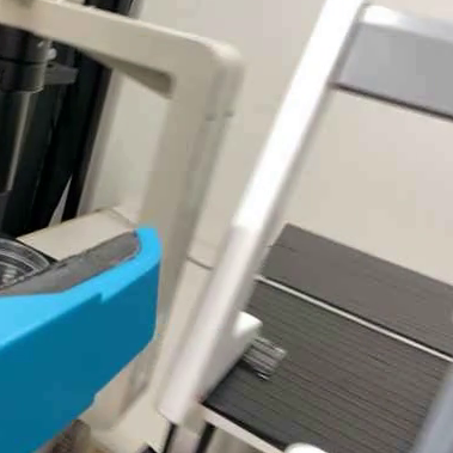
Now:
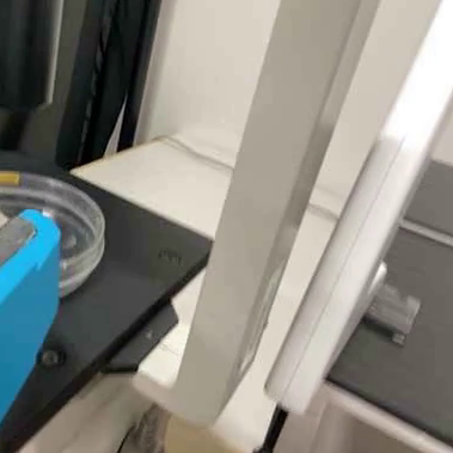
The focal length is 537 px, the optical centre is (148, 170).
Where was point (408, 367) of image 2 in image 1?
[266, 396]
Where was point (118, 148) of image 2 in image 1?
[63, 218]
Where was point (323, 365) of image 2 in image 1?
[191, 386]
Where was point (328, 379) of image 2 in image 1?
[203, 403]
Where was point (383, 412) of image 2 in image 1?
[241, 425]
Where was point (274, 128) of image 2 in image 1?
[155, 220]
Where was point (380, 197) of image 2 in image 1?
[231, 267]
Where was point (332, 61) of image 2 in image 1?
[187, 182]
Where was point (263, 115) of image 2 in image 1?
[149, 212]
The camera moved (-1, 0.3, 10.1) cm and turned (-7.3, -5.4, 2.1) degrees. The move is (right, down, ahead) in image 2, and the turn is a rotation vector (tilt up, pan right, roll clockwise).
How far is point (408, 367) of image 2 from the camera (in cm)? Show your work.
Same point in image 1: (266, 396)
Lens distortion: small
Without the rotation = (266, 396) rotated by (7.3, 5.4, -2.1) degrees = (321, 319)
Disparity in x = 321 − 408 = -87 px
Pixels from centre = 321 − 148 = 173 px
Depth = (focal length × move right − pixels from centre × move ahead) / disparity = (537 × (-1) − 173 × 10.1) / (-87) = (-537 − 1747.3) / (-87) = -2284.3 / (-87) = 26.3 cm
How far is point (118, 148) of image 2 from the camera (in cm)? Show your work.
Same point in image 1: (63, 218)
Lens distortion: small
Without the rotation = (63, 218) rotated by (7.3, 5.4, -2.1) degrees = (115, 151)
Disparity in x = 115 − 118 = -3 px, too small to triangulate
Depth ≈ 103.5 cm
